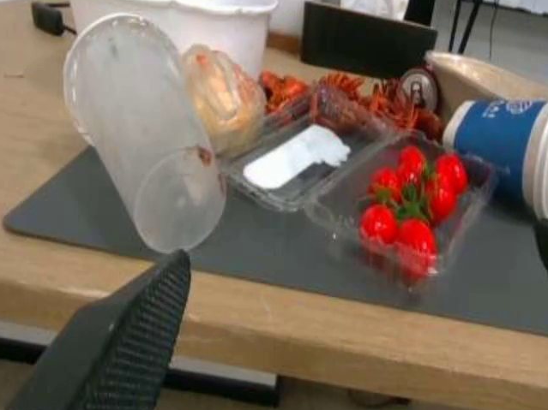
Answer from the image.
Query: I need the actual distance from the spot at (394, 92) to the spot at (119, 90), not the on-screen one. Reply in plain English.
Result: A straight line from the spot at (394, 92) to the spot at (119, 90) would be 37.1 cm long.
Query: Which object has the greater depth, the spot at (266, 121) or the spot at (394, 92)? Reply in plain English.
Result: Out of the spot at (266, 121) and the spot at (394, 92), the one further from the camera is the spot at (394, 92).
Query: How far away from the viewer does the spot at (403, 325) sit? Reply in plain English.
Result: The camera sees the spot at (403, 325) at a depth of 23.6 cm.
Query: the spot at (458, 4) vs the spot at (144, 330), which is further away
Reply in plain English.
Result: Of the two, the spot at (458, 4) and the spot at (144, 330), the farther is the spot at (458, 4).
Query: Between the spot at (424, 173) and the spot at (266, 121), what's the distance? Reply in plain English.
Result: Measured point to point, the spot at (424, 173) and the spot at (266, 121) are 14.9 cm apart.
